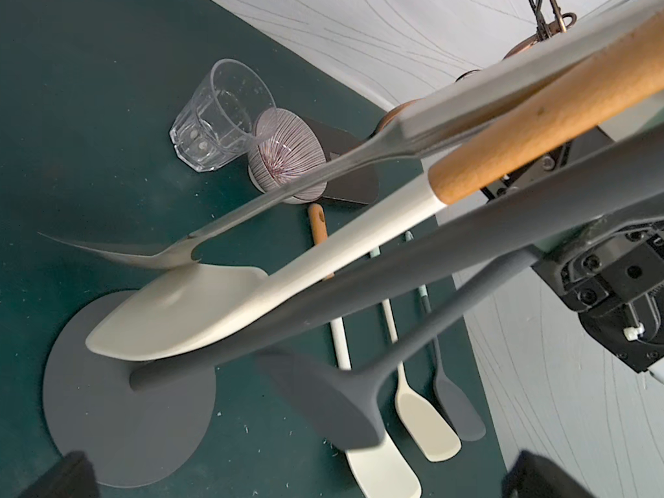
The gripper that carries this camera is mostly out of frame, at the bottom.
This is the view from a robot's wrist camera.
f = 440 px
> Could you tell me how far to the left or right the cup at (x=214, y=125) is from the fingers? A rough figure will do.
3 inches left.
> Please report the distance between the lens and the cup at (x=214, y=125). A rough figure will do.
16 inches.
